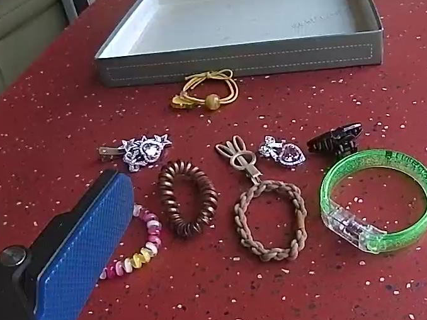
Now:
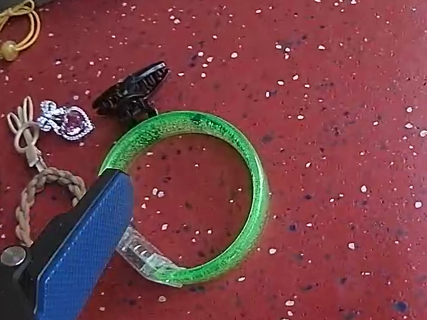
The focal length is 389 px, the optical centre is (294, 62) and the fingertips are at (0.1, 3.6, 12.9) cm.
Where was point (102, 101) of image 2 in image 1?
[314, 142]
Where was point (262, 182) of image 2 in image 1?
out of view
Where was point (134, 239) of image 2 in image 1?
[347, 223]
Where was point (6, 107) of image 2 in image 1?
[212, 140]
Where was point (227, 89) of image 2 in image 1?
[400, 145]
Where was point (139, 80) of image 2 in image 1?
[346, 131]
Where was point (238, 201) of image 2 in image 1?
[414, 205]
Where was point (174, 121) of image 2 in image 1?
[372, 158]
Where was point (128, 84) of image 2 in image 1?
[338, 133]
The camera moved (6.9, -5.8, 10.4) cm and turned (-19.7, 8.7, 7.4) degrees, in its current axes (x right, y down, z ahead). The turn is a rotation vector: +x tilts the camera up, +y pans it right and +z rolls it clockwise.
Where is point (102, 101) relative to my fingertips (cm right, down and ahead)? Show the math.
Match in image 1: (314, 142)
Lens distortion: too large to triangulate
Depth ≈ 17.5 cm
Right of the camera ≈ -9.5 cm
Down from the camera ≈ 1.9 cm
From the fingertips = (right, down, depth) − fingertips = (-9.5, 1.9, 17.5) − (0.1, 3.6, 12.9) = (-9.6, -1.7, 4.6) cm
Between the fingers? no
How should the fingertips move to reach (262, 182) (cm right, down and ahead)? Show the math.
Match in image 1: out of view, so can't triangulate
Depth ≈ 14.4 cm
Right of the camera ≈ -1.2 cm
Down from the camera ≈ 4.6 cm
From the fingertips = (right, down, depth) − fingertips = (-1.2, 4.6, 14.4) − (0.1, 3.6, 12.9) = (-1.3, 1.0, 1.5) cm
Between the fingers? maybe
